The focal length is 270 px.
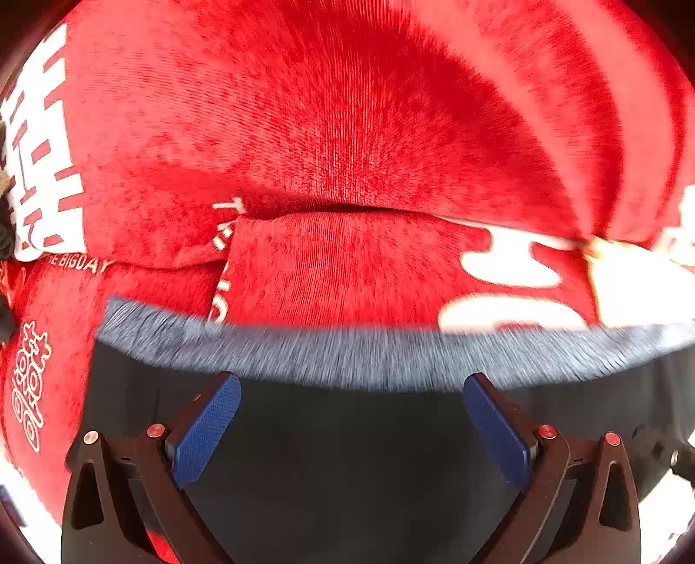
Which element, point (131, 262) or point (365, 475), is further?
point (131, 262)

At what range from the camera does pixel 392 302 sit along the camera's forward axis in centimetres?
19.1

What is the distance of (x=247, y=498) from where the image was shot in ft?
0.40

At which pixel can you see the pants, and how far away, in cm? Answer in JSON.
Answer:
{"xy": [348, 434], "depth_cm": 13.8}

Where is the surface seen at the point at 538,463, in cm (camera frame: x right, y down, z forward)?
(5.3, 4.8, 4.9)

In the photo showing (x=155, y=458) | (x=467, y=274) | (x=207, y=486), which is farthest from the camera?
(x=467, y=274)

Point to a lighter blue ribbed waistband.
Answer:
(369, 356)

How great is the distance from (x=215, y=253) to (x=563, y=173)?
293mm

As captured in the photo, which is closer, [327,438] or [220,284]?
[327,438]

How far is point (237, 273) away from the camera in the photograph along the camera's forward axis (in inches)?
8.32

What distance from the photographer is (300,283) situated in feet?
0.66

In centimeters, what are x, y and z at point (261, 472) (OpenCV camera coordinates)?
(-5.2, 10.8, 12.8)

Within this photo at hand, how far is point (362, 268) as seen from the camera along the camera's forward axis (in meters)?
0.20

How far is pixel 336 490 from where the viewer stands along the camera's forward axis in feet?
0.40

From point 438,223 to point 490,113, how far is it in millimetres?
100

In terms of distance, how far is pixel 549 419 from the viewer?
4.89 inches

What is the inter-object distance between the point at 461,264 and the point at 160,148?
0.25m

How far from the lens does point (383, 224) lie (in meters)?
0.20

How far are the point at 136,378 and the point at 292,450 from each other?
0.15 metres

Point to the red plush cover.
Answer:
[339,130]
